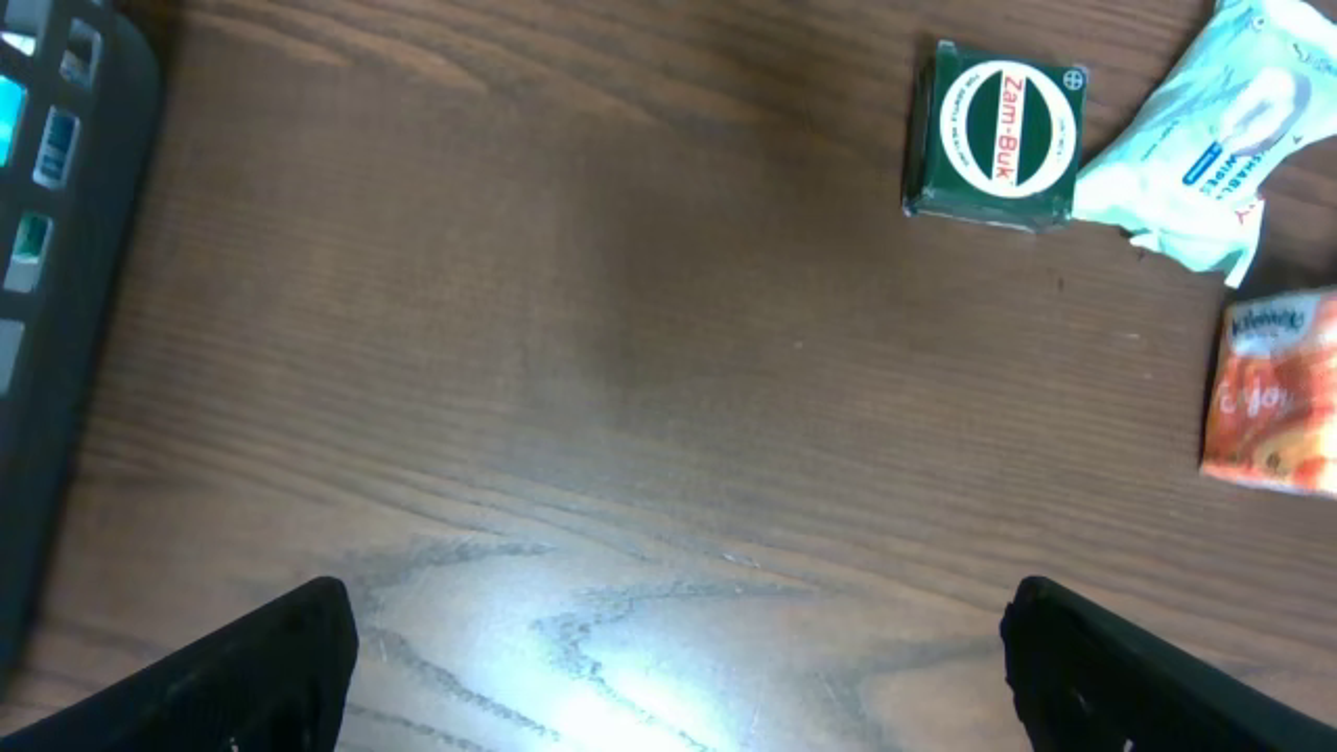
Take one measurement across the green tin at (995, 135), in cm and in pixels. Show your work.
Actual span ≈ 6.5 cm
Edges: (984, 222), (1006, 56)
Span in pixels = √((1006 - 984)² + (222 - 56)²) = 167 px
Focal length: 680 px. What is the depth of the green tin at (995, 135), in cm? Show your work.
Distance from the camera = focal length × actual span / span in pixels = 680 × 6.5 / 167 = 26.5 cm
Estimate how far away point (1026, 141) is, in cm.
26.5
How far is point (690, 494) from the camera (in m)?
0.279
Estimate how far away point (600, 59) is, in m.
0.291
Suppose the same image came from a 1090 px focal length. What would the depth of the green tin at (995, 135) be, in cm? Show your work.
Distance from the camera = focal length × actual span / span in pixels = 1090 × 6.5 / 167 = 42.4 cm
